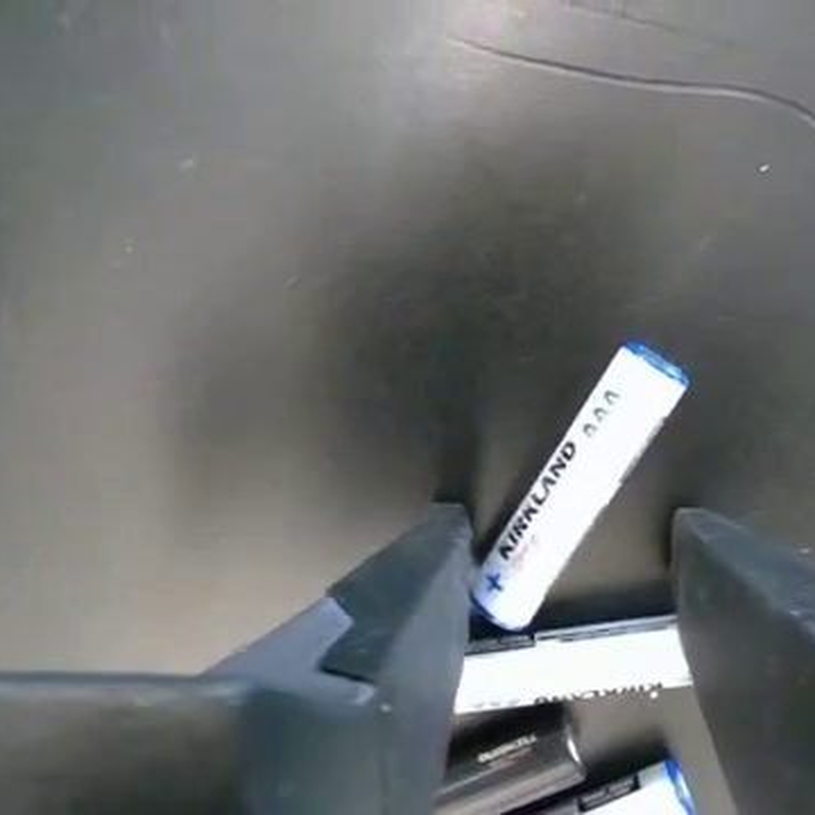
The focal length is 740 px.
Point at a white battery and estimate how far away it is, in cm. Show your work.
Position in the image: (639, 392)
Edge pixels: (488, 616), (660, 358)
Apparent span = sqrt((660 - 488)^2 + (616 - 358)^2) = 310 px
True span ≈ 4.8 cm
Distance = focal length * true span / apparent span = 740 * 4.8 / 310 = 11.5 cm
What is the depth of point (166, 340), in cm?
10.6
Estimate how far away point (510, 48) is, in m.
0.097
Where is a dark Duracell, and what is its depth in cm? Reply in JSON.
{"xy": [512, 766], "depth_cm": 12.1}
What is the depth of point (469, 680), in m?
0.114
